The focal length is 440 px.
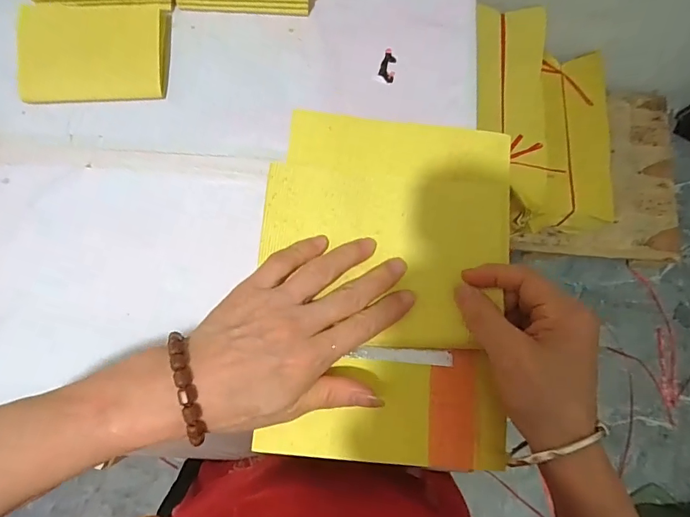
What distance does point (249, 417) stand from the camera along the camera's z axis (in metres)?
0.24

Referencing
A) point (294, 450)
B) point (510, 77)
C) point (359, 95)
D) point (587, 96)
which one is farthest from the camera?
point (587, 96)

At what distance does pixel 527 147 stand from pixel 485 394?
0.89 meters

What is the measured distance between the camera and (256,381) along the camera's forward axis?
23.9cm

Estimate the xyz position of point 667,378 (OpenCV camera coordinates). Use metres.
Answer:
(0.986, 0.369, 1.353)

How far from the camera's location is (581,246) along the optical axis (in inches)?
53.59

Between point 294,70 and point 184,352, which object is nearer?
point 184,352

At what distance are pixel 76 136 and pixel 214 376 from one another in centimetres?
42.1

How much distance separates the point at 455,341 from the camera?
0.28 meters

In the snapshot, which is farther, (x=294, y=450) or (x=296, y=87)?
(x=296, y=87)

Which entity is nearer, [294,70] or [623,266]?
[294,70]

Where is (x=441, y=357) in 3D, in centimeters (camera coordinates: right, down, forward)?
(6.3, 6.4, 28.6)

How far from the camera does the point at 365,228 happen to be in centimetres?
29.7

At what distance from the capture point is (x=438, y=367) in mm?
284

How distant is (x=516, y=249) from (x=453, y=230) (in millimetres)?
1158

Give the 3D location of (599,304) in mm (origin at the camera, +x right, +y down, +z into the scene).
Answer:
(819, 149, 1422)

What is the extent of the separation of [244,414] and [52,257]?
15.32 inches

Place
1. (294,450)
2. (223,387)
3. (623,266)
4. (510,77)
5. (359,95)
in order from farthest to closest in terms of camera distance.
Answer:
(623,266)
(510,77)
(359,95)
(294,450)
(223,387)

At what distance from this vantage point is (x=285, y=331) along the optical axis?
0.25m

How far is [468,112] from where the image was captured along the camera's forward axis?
0.53 m

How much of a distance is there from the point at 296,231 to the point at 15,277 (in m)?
0.39

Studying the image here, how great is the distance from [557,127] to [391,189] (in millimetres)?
1128

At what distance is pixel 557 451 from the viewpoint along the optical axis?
0.767ft
